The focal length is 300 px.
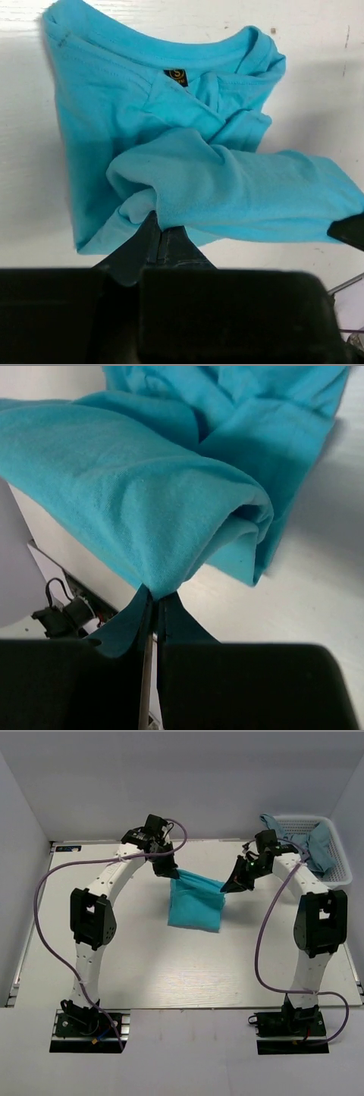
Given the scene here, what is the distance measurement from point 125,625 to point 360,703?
0.289 m

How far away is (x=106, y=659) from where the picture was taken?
42 millimetres

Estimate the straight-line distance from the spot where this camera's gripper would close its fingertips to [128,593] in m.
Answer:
0.391

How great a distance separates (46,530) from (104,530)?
606 millimetres

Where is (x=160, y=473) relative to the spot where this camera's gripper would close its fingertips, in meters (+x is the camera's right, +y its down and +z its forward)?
(0.000, -0.056, 0.001)

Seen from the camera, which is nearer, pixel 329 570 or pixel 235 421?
pixel 235 421

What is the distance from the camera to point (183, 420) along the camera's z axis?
0.215 meters

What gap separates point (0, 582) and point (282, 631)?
2.651 feet

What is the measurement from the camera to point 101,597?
655 mm

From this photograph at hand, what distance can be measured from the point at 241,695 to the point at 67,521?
0.143m

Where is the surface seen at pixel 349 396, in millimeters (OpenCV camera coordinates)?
(91, -82, 164)

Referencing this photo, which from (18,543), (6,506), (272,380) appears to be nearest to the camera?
(272,380)

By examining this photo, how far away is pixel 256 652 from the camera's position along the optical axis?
0.108ft

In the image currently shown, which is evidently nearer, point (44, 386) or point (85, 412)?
point (85, 412)

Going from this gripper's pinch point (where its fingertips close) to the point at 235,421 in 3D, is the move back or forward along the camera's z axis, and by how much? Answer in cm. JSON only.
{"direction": "forward", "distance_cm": 4.9}

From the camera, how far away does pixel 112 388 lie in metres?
0.265

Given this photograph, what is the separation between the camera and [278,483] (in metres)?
0.206

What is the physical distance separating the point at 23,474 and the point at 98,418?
5.8 cm

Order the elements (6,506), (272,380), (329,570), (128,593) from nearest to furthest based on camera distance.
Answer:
(272,380), (329,570), (128,593), (6,506)

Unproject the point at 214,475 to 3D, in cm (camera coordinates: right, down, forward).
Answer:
(1.7, -3.8, 15.6)

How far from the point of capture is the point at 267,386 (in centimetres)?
18.1

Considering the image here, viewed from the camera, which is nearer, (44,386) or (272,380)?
(272,380)

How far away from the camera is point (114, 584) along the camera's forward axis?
1.822 ft

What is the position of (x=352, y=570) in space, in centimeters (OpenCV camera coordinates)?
(12.2, 1.7, 21.3)

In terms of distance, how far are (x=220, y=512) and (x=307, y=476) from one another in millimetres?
96

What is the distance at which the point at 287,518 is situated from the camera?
22.3 centimetres

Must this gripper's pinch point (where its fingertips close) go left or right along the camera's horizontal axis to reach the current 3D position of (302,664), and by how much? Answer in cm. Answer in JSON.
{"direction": "right", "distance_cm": 2.4}
